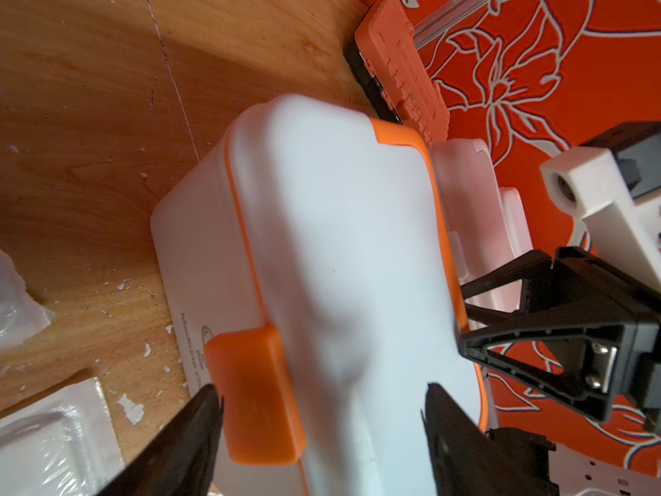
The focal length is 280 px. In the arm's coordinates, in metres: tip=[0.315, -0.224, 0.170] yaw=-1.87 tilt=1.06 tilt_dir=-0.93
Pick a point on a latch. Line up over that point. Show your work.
Latch: at (255, 395)
Spot straight below the gripper: (308, 394)
Gap right in the image ≈ -0.011 m
Gap up in the image ≈ 0.000 m
Image right, in the arm's axes = (cos(yaw), sin(yaw)) = (cos(-1.87), sin(-1.87)) = (-0.295, -0.956)
Image up, in the arm's axes = (-sin(yaw), cos(yaw)) = (0.956, -0.295)
Move = gap right · image right + gap up · image up = -0.011 · (-0.295, -0.956) + 0.000 · (0.956, -0.295) = (0.003, 0.011) m
New position = tip + move = (0.315, -0.224) + (0.003, 0.011) = (0.318, -0.213) m
Length of the move = √(0.003² + 0.011²) = 0.011 m
Lined up already (within 0.02 m)? 0.011 < 0.02, so yes
